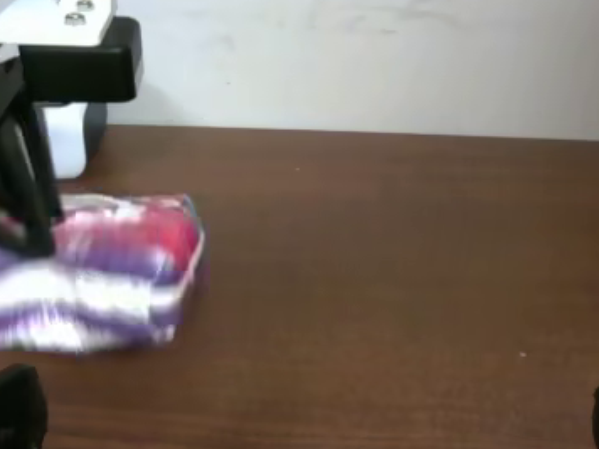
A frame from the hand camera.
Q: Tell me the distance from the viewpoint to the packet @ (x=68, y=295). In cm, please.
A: Around 28.6 centimetres.
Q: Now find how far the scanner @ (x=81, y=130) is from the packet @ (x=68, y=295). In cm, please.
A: Around 25.2 centimetres.
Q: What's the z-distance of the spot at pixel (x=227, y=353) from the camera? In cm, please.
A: Around 33.3 centimetres.
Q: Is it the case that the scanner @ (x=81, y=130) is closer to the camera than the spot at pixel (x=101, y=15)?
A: No.
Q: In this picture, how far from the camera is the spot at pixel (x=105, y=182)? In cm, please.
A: Around 51.1 centimetres.
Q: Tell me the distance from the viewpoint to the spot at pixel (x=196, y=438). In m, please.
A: Around 0.284 metres.
